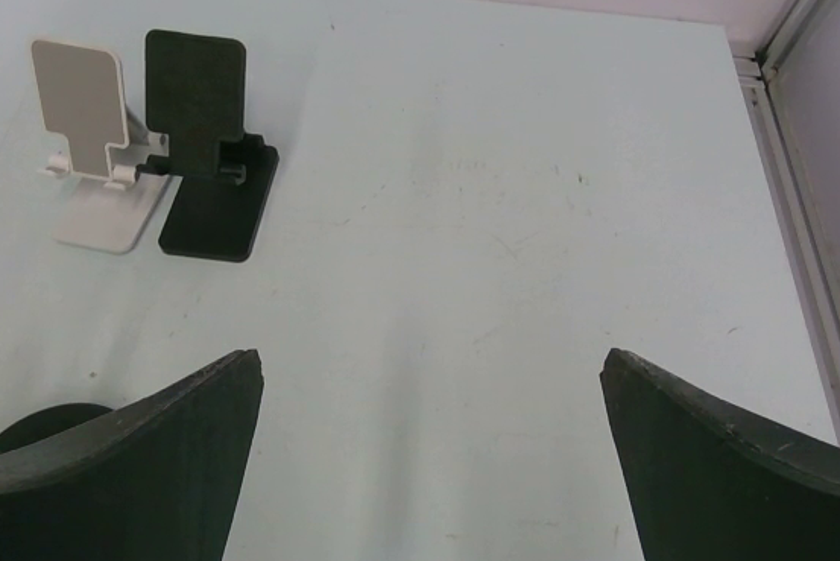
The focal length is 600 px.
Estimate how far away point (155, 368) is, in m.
0.41
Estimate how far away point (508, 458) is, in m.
0.39
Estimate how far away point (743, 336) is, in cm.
44.2
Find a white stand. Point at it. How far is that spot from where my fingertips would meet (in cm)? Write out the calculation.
Where the fingertips would meet: at (430, 363), depth ≈ 14.9 cm
White stand: at (113, 201), depth ≈ 46.3 cm
Forward = object depth - fingertip depth = 46.3 - 14.9 = 31.4 cm
Right of the fingertips ≈ -25.2 cm
Down from the fingertips ≈ -9.1 cm
Distance = sqrt(forward^2 + right^2 + down^2) = sqrt(31.4^2 + (-25.2)^2 + (-9.1)^2) = 41.3 cm
